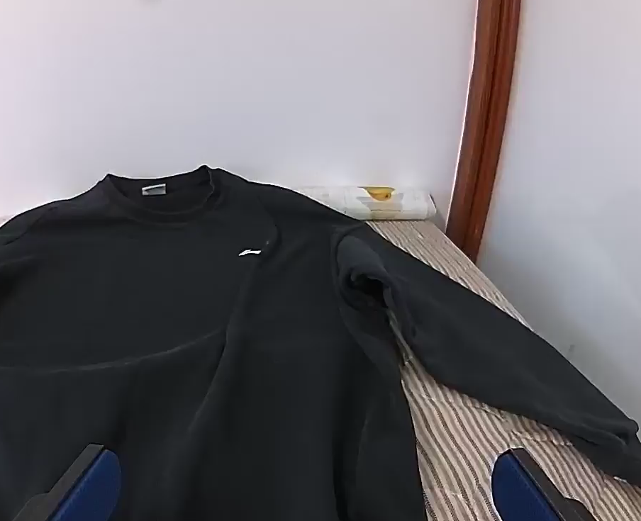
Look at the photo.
From the lens, the point at column 276, row 361 is about 0.370 metres away.
Out of the point at column 474, row 222 and the point at column 544, row 156, the one further from the camera is the point at column 474, row 222.
The estimated depth of the point at column 623, row 393 from the camera is 0.455 metres.
The estimated depth of the point at column 453, row 154 from the camera is 0.774 metres.
In this image, the depth of the point at column 210, row 3 is roughly 0.576 metres.
The point at column 67, row 69 lies at a distance from the point at column 474, row 222 of about 0.743 metres.
The point at column 67, row 69 is at a depth of 0.556 metres.
